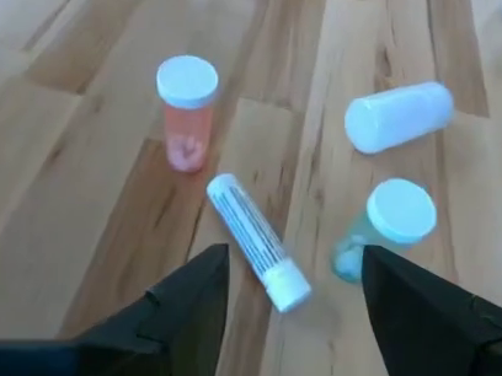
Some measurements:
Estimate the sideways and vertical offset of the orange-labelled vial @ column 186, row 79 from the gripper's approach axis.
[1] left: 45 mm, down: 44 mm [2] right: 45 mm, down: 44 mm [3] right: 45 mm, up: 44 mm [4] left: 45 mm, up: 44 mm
4
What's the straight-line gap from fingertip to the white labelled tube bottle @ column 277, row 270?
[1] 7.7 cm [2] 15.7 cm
1
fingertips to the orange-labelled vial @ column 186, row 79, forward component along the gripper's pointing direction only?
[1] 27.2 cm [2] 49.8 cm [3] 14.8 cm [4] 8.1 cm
4
